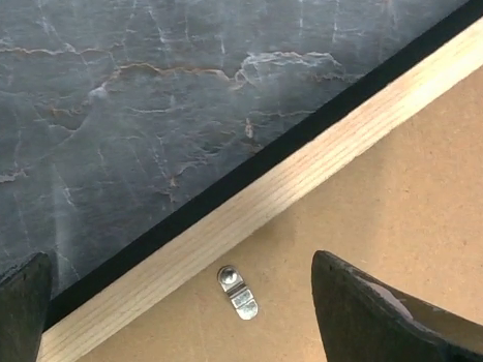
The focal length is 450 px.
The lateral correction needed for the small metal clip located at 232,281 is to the right.
